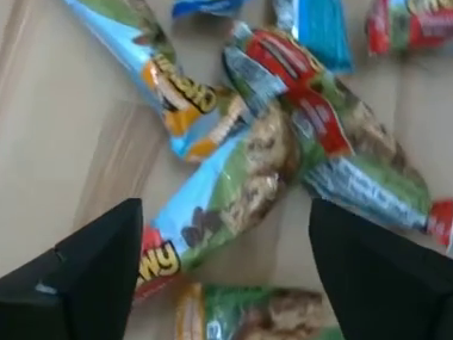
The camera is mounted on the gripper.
The bar at (266,334) is at a depth of 140 millimeters.
The left/right gap between the gripper fingers and the bar at (266,334) measures 17 millimeters to the right.
The TCP, moving up or down in the tool frame to center on the bar at (266,334), needs to go 56 millimeters down.
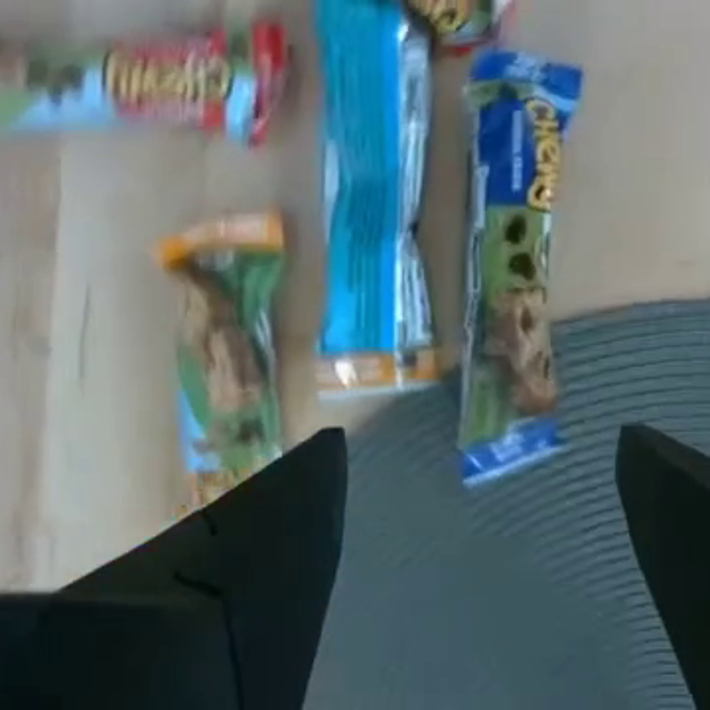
The blue-green bar at (511,257) is at a depth of 191 millimeters.
The left/right gap between the gripper fingers and the blue bar at (367,198) measures 31 millimeters to the left.
The TCP, moving up or down in the tool frame to center on the blue-green bar at (511,257), needs to go 15 millimeters up.
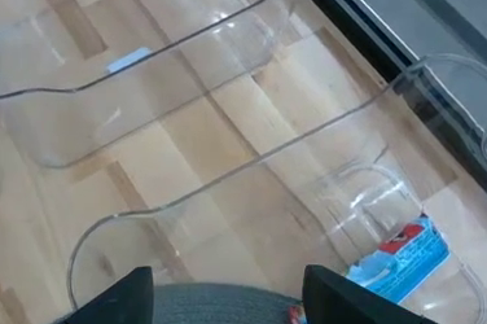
The blue bar at (407,257) is at a depth of 275 millimeters.
The left/right gap between the gripper fingers and the blue bar at (407,257) measures 127 millimeters to the right.
